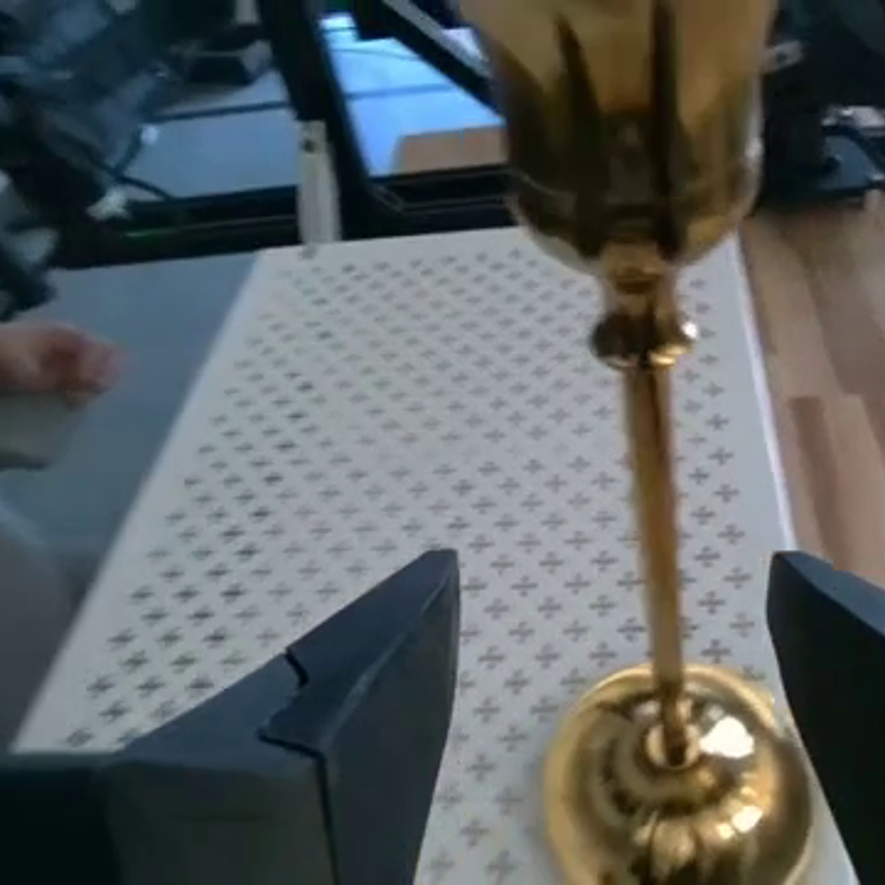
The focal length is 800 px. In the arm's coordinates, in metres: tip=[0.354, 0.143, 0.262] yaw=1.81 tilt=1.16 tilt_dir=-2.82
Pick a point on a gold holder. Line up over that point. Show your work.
Gold holder: at (660, 492)
Where the gripper would land: (681, 843)
Error right in the picture: about 0.006 m (as if seen from straight overhead; perspective puts the point's pixel left of the landing spot)
Error up in the picture: about 0.011 m
Picture right, in the arm's axes = (cos(yaw), sin(yaw)) = (cos(1.81), sin(1.81)) = (-0.237, 0.972)
Picture up, in the arm's axes = (-sin(yaw), cos(yaw)) = (-0.972, -0.237)
Move = error right * picture right + error up * picture up = 0.006 * (-0.237, 0.972) + 0.011 * (-0.972, -0.237) = (-0.012, 0.003) m
Target = tip + move = (0.354, 0.143) + (-0.012, 0.003) = (0.342, 0.146) m
Length of the move = sqrt((-0.012)^2 + 0.003^2) = 0.012 m
Lined up already (within 0.02 m)? 0.012 < 0.02, so yes
